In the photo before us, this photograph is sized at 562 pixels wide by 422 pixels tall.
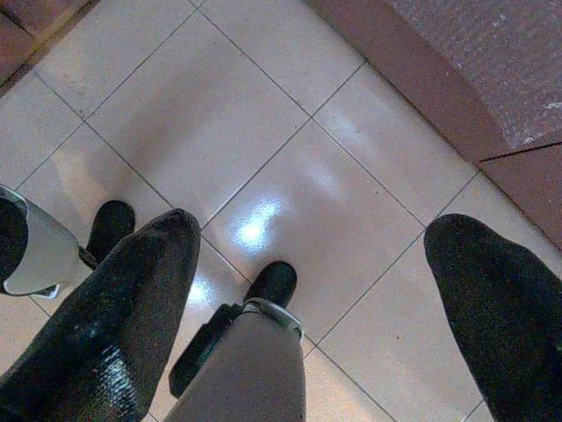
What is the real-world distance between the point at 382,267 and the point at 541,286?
603 millimetres

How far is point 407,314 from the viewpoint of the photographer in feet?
2.124

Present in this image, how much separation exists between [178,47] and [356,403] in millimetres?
737

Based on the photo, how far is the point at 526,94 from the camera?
36.9 centimetres

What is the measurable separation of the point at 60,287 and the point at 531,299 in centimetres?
52.5

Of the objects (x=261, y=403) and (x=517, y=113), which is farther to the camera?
(x=517, y=113)

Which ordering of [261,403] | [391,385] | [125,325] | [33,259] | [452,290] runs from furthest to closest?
1. [391,385]
2. [33,259]
3. [261,403]
4. [452,290]
5. [125,325]

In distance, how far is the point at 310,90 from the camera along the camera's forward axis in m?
0.652

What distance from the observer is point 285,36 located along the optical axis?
0.653 metres

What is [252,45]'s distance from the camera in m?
0.652

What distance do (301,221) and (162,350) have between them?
576 mm

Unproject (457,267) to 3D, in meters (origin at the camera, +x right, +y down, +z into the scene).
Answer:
(0.042, 0.015, 0.085)

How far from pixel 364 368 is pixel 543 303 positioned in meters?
0.655

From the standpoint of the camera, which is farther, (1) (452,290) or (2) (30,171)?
(2) (30,171)

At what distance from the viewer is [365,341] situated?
2.116ft

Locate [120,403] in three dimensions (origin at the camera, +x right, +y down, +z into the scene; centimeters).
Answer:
(-2.8, 3.5, 6.1)

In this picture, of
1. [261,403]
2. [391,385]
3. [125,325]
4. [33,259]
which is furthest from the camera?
[391,385]

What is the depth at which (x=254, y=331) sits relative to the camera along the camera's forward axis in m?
0.245

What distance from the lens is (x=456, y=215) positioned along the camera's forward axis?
9.7 centimetres

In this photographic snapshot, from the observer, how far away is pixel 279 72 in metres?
0.652

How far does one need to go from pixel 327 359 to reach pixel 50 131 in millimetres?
665

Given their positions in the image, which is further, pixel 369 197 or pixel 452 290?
pixel 369 197

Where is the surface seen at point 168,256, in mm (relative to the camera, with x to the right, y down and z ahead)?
(-26, 12, 78)
